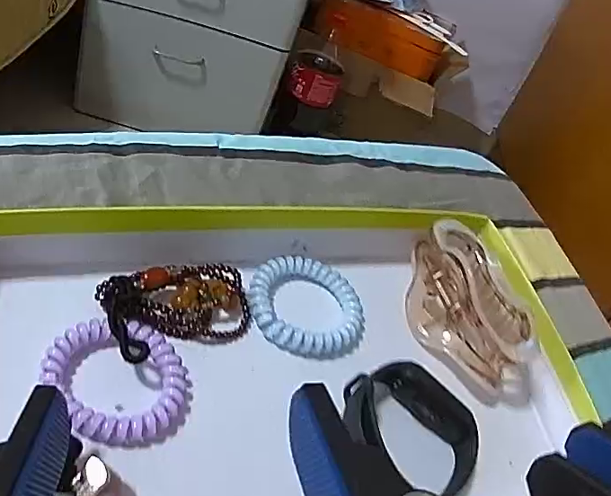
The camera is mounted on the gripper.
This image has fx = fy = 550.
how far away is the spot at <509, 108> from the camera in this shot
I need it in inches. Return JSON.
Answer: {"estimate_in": 56.1}
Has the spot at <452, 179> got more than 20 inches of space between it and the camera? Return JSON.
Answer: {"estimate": false}
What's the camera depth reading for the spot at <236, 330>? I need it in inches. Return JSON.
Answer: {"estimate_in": 9.0}
